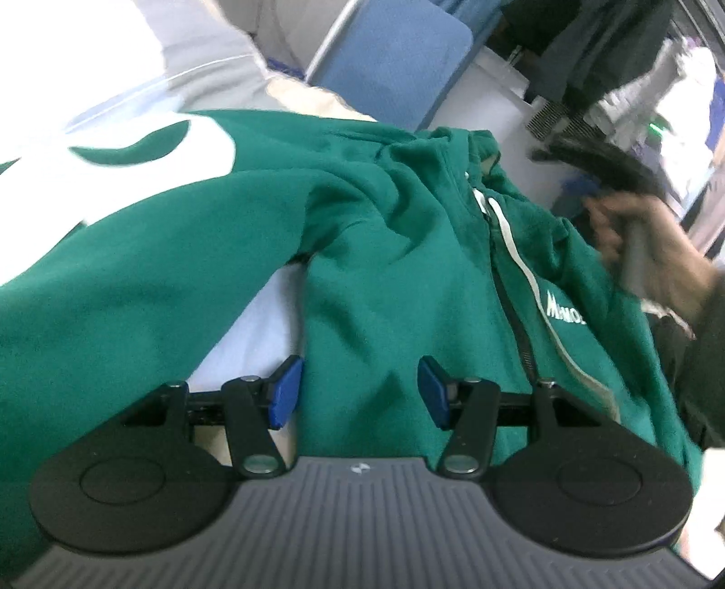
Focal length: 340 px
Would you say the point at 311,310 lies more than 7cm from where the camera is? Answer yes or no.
yes
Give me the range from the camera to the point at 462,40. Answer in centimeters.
about 85.6cm
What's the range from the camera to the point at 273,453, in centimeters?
about 6.4cm
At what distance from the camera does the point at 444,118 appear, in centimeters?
about 185.3cm
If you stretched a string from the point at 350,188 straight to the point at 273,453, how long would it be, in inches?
about 7.3in
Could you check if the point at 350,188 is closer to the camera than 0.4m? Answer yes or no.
yes
